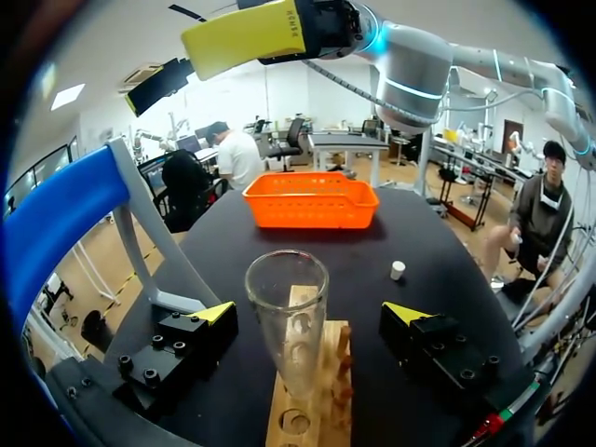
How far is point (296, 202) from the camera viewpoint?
404 millimetres

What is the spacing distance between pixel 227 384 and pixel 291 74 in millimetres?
5478

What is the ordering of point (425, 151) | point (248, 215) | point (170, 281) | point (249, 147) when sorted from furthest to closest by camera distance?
point (425, 151) → point (249, 147) → point (248, 215) → point (170, 281)

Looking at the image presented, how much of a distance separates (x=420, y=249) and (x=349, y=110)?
5.066m

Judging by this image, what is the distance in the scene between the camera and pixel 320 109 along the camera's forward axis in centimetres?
424.7

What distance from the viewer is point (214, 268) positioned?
0.346 m

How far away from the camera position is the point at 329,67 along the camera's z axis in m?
3.619

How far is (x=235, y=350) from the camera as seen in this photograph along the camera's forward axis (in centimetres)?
21.4

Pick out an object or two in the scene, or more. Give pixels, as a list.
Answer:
- wooden rack (321, 410)
- test tube (287, 312)

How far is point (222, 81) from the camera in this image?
3846 mm

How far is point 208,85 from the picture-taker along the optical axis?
3.883 meters

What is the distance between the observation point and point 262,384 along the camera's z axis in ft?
0.582

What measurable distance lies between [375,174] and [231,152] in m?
1.371

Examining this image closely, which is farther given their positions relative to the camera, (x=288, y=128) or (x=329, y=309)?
(x=288, y=128)

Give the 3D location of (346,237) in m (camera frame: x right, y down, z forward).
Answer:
(0.084, 0.010, 0.415)

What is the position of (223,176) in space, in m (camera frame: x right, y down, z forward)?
(-0.734, -0.498, 1.581)

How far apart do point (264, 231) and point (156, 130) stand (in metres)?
5.775

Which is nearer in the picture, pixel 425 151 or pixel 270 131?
pixel 425 151
